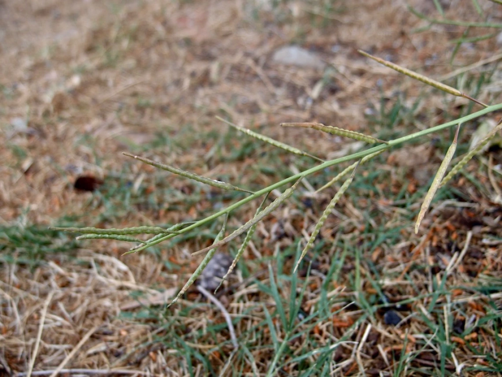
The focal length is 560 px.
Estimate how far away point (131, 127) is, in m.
0.436
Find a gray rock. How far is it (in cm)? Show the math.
Position in the image: (297, 57)
Edges: (273, 53), (325, 64)
Size in pixels = √((325 - 273)² + (64 - 53)²) = 53 px
Physical size ≈ 4.5 cm
Distance = focal length · physical size / size in pixels = 560 · 4.5 / 53 = 47.5 cm
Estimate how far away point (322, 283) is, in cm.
30.8
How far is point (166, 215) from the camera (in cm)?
36.6
